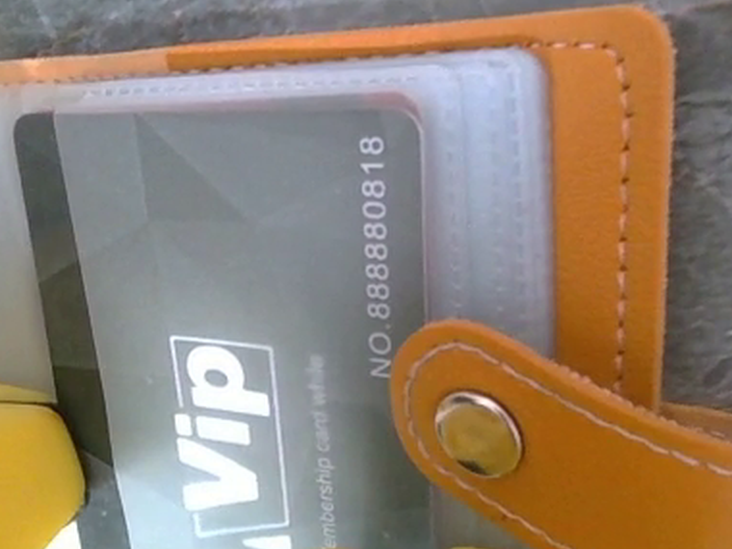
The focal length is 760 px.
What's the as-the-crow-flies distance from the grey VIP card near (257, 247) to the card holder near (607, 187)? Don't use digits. thirty-nine millimetres
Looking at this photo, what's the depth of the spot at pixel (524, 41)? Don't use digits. seventy-four millimetres
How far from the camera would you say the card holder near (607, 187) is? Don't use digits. seventy-one millimetres
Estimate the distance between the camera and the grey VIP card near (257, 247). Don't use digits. eighty-seven millimetres
